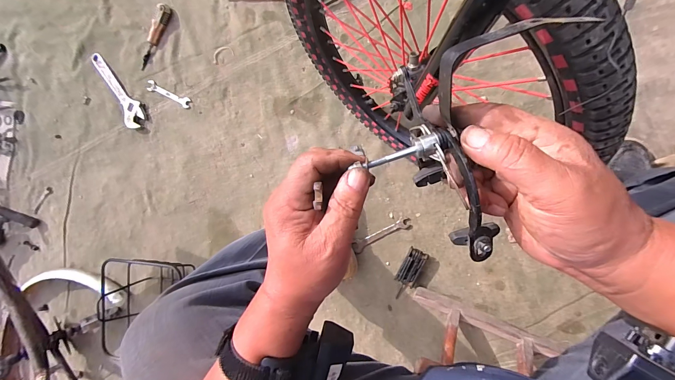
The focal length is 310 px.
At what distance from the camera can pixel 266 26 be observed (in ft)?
2.555

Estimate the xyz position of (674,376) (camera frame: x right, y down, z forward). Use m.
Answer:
(0.183, 0.101, 0.168)

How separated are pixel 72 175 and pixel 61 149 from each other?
8.1 centimetres

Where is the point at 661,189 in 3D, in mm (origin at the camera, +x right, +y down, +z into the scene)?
(401, -1, 383)

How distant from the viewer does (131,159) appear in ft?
2.880

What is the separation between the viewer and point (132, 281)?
84.5cm

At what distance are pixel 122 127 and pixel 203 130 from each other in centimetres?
24.0

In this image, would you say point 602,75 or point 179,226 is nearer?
point 602,75

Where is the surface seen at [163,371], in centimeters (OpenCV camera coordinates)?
(-16.3, 17.0, 29.0)

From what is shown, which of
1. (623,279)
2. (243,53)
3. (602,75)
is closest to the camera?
(623,279)

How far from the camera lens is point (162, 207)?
862 mm

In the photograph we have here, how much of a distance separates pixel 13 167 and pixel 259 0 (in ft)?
2.881

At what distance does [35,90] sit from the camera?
89.2 centimetres

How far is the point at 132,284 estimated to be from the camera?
0.838 metres

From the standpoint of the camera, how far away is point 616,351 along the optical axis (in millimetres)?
186

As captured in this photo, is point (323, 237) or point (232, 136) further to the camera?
point (232, 136)

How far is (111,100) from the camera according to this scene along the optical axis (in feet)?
2.859

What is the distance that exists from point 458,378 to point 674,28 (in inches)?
29.98

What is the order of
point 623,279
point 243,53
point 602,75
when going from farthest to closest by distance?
point 243,53, point 602,75, point 623,279

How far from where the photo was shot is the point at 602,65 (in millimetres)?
242

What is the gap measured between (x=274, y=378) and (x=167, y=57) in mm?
879

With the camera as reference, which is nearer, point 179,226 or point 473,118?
point 473,118

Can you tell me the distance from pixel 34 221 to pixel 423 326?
114.9 centimetres
